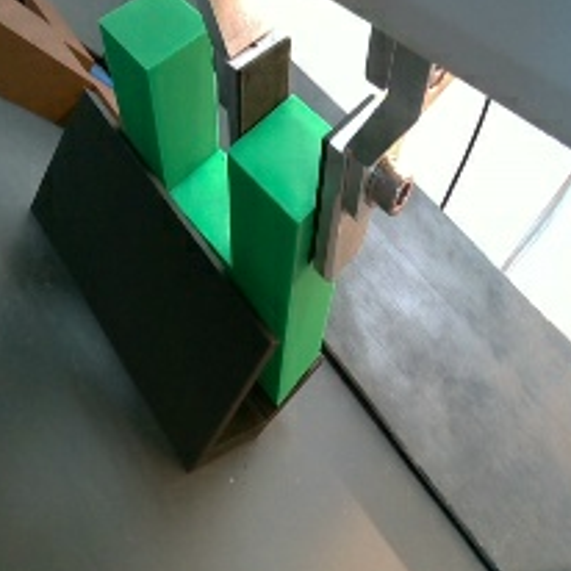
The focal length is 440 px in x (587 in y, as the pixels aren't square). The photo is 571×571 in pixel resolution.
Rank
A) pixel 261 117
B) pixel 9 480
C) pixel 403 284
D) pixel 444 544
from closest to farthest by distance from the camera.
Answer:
pixel 9 480 < pixel 261 117 < pixel 444 544 < pixel 403 284

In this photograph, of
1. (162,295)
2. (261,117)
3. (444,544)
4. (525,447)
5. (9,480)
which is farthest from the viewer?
(525,447)

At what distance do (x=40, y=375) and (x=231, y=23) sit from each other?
10.0cm

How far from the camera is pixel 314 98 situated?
1.703 feet

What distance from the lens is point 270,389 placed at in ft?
0.59

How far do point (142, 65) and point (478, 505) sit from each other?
0.33 meters

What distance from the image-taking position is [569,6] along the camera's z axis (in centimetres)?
5.9

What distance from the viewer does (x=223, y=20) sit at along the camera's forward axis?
0.12 m

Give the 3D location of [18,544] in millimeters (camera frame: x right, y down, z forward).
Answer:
(-61, 45, 95)

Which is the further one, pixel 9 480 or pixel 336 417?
pixel 336 417

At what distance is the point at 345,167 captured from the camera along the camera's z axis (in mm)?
111

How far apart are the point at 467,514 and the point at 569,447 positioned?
111 mm

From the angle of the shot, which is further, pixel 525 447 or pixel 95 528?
pixel 525 447

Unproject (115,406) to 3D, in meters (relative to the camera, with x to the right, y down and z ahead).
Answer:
(-0.060, 0.032, 0.149)

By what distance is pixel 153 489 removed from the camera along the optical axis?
0.14 meters

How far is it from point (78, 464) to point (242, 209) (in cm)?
7.6

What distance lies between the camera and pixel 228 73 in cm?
12.6

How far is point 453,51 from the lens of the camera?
0.07 metres

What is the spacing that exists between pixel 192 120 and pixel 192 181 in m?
0.02

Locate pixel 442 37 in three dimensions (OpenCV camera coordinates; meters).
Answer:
(0.025, -0.030, 0.071)

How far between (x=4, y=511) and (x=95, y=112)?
12.5 cm

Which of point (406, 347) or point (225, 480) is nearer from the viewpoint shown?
point (225, 480)

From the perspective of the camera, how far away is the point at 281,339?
0.15 metres
